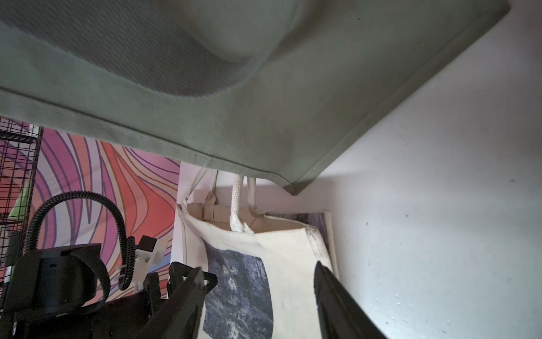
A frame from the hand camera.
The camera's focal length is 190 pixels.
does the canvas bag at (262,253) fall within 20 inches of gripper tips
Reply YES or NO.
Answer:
YES
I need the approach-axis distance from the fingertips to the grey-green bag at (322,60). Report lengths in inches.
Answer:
about 3.1 inches
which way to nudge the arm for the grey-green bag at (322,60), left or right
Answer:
right
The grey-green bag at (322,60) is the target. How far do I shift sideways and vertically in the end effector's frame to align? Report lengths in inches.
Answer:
right 1.5 inches, up 3.6 inches
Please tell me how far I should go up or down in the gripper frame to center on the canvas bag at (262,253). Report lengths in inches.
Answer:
down 4.9 inches
